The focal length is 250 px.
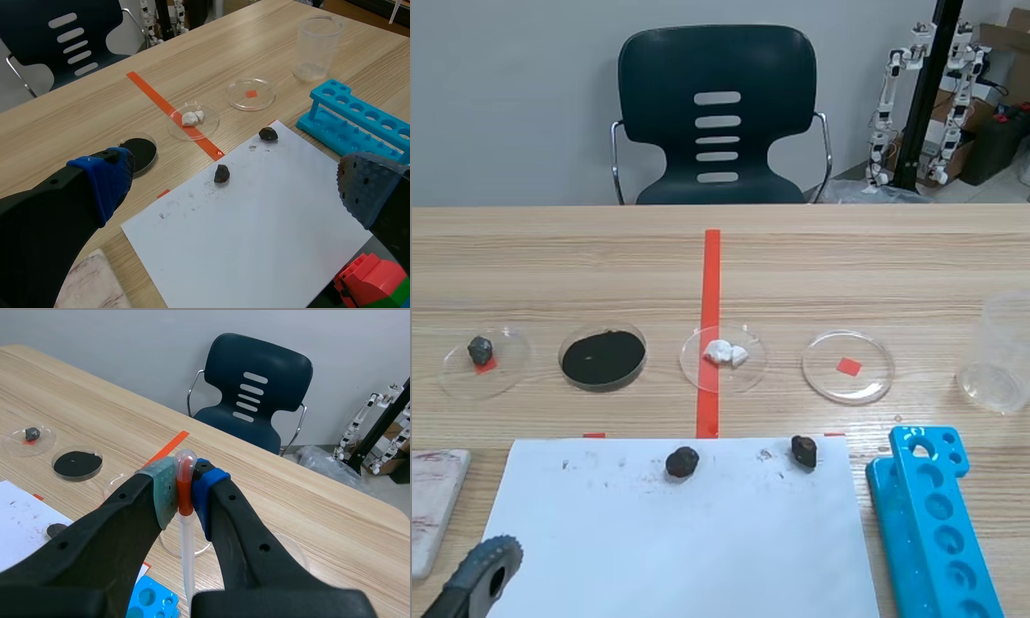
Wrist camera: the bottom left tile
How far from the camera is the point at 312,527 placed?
474 mm

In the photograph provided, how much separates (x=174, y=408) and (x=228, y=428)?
1.165 feet

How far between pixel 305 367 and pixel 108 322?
2.692 ft

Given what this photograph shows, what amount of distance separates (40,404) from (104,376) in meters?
0.641

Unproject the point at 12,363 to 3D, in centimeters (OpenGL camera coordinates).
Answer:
(-55.4, 27.9, -69.8)

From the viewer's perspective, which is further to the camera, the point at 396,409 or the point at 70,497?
the point at 396,409

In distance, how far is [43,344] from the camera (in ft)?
3.360

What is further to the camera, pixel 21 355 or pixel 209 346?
pixel 209 346

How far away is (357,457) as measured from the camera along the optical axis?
1702 mm

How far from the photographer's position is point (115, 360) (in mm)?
1121

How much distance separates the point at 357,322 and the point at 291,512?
114.7 cm

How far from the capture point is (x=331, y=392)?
1.446m

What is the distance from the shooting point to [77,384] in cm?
68.3

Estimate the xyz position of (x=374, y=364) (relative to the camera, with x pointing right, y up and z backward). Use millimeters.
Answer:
(900, 534, -1344)

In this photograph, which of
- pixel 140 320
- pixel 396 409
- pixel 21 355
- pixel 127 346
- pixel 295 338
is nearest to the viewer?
pixel 21 355

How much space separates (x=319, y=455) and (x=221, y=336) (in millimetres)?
1081

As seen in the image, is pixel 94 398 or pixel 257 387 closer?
pixel 94 398

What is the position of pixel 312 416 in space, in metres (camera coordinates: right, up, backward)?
(0.652, 0.290, -1.563)

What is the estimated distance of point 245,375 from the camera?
110.6 centimetres

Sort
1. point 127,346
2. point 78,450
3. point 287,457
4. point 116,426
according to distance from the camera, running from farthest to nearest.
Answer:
1. point 287,457
2. point 127,346
3. point 116,426
4. point 78,450

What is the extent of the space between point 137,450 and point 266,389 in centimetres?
75.4

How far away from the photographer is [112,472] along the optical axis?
48.4cm

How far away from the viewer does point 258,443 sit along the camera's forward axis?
44.43 inches
